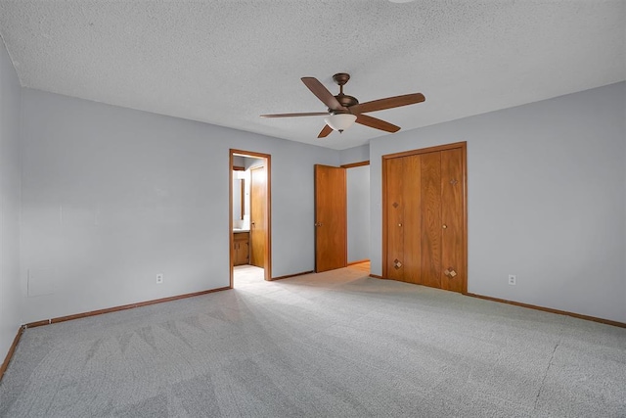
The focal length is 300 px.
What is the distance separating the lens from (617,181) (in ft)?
9.72

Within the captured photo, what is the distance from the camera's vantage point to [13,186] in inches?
103

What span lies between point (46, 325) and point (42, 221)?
1062mm

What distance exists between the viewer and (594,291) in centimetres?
310

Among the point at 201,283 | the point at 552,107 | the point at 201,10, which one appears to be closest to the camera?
the point at 201,10

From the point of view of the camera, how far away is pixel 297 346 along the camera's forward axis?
2557mm

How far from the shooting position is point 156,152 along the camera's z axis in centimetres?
381

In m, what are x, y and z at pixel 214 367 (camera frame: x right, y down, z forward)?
(-0.74, 1.19, 2.22)

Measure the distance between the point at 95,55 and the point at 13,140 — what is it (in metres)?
1.11

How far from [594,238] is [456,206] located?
1470 millimetres

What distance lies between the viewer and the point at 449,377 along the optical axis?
6.85ft

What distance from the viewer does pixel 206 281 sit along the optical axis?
425 centimetres

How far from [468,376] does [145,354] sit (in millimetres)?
2486

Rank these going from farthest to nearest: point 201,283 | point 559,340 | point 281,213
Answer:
point 281,213 → point 201,283 → point 559,340

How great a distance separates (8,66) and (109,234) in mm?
1804

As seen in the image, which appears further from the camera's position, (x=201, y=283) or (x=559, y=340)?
(x=201, y=283)

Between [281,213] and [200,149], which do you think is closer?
[200,149]

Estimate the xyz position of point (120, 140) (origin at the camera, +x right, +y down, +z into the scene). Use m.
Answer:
(-2.30, -0.82, 3.55)

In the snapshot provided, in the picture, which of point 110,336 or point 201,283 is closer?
point 110,336

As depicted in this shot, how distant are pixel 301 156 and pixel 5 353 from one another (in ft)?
14.4

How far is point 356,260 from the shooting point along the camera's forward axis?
6621 mm

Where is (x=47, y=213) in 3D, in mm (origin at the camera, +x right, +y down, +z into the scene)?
(-2767, 51, 3092)

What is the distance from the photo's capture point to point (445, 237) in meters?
4.32
